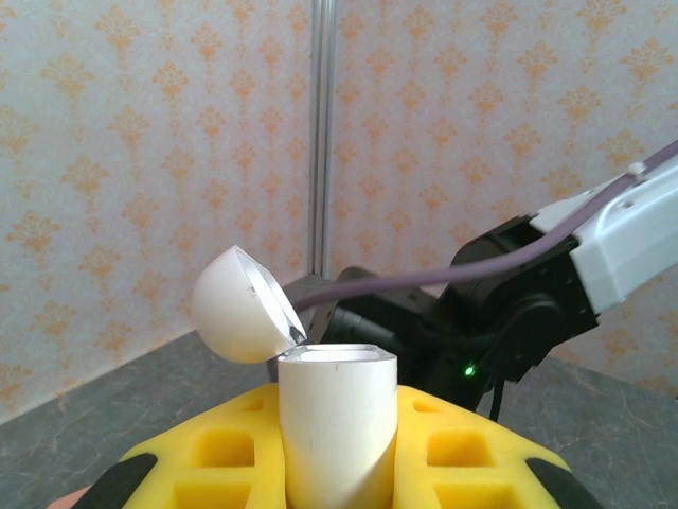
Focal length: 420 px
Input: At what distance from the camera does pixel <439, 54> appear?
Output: ~73.2 centimetres
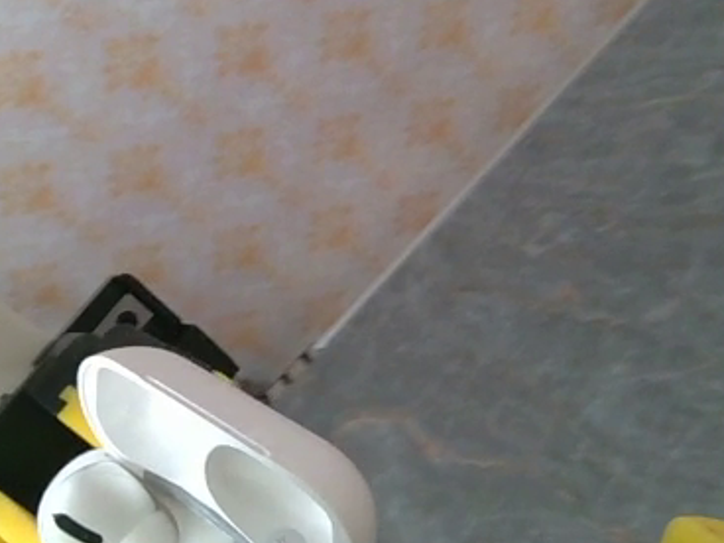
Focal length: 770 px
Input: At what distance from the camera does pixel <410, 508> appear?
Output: ~54.5 centimetres
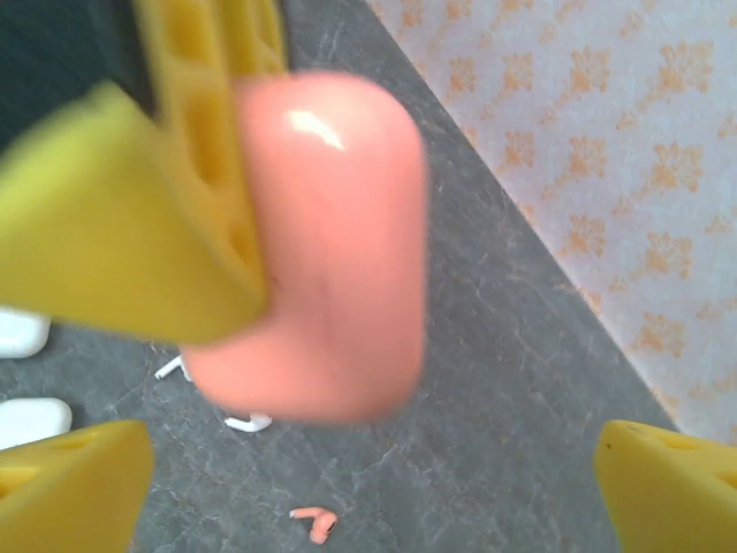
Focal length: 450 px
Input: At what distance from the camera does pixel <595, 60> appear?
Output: ~49.5 centimetres
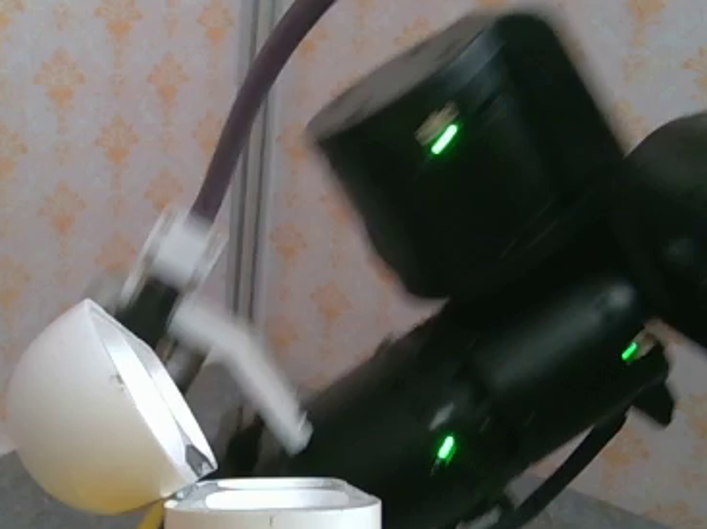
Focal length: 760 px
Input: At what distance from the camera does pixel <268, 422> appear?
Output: ~21.2 centimetres
